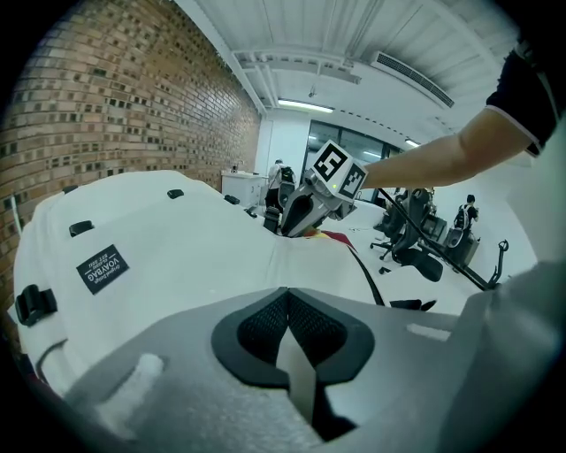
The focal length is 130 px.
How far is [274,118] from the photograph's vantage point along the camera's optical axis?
3103 mm

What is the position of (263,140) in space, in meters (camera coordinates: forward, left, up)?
(3.286, 0.577, 2.250)

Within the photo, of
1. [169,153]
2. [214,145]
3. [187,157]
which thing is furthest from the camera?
[214,145]

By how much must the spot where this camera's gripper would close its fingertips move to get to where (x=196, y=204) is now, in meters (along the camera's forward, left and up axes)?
(0.076, 0.146, 0.081)

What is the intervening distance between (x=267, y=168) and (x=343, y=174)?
12.120 ft

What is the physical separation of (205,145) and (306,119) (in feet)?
9.793

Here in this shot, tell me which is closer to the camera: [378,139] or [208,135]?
[208,135]

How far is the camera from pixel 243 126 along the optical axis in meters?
2.303

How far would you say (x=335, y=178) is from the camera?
0.623 ft

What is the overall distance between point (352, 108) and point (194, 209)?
408.9 cm

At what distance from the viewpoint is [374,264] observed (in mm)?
1631

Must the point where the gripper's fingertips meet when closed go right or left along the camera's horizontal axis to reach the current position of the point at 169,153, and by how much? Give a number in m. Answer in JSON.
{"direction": "left", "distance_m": 1.114}

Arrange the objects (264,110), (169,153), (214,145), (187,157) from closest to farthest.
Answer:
(169,153)
(187,157)
(214,145)
(264,110)

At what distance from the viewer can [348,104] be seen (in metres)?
2.388

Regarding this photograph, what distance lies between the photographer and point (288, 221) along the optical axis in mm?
270

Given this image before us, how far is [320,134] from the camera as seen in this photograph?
340.5 centimetres

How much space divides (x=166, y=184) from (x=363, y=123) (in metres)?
4.549

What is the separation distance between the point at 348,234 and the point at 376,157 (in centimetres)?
303.8

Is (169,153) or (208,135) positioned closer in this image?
(169,153)

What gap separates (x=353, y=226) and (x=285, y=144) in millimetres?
2780

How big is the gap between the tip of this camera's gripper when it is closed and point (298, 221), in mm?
157

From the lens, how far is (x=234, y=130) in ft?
6.661

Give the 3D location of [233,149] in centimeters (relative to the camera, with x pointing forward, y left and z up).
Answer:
(218.4, 95.6, 135.3)

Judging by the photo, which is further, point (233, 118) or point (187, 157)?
point (233, 118)

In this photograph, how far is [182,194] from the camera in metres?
0.187

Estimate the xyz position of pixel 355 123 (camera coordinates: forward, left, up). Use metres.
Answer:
(3.009, -2.001, 2.814)
